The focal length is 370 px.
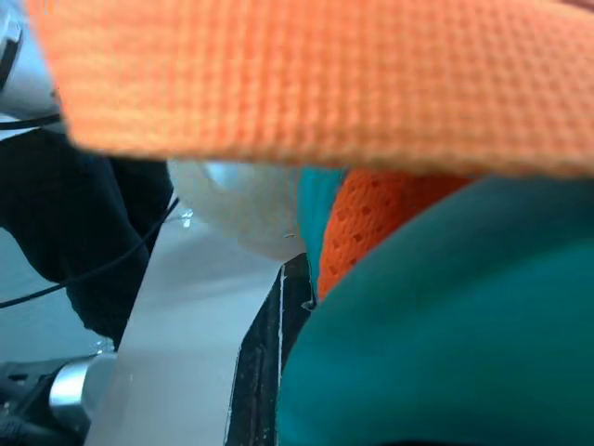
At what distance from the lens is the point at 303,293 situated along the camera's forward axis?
0.07 m

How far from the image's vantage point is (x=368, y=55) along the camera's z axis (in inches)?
1.73

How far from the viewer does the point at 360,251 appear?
6.6 centimetres

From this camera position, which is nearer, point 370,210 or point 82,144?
point 82,144

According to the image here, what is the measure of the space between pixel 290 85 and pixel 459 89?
2.0cm

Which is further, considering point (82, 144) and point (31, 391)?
point (31, 391)

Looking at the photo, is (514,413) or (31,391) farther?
(31,391)

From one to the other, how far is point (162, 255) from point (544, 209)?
37.4 centimetres

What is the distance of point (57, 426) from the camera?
0.974ft

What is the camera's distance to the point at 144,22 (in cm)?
4.0

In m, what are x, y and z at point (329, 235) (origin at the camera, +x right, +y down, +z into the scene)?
(0.007, 0.002, 0.068)

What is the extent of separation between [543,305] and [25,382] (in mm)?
395

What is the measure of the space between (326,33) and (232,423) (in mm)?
60

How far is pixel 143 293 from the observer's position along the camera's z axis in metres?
0.34

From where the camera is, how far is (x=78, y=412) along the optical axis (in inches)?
11.50

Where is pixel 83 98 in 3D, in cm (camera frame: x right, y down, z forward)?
(-2.4, -1.4, 4.1)

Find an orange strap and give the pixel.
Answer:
(306,84)

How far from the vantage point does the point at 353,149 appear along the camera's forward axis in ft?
0.14
